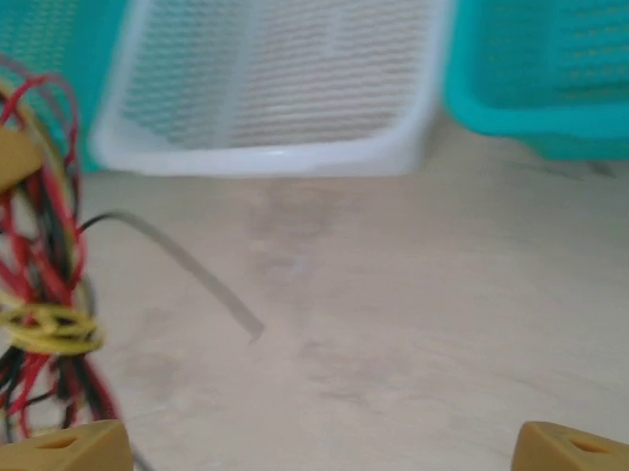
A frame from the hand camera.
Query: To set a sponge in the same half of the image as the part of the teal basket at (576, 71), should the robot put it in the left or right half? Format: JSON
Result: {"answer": "right"}
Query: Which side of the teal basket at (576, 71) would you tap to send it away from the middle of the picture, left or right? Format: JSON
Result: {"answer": "left"}
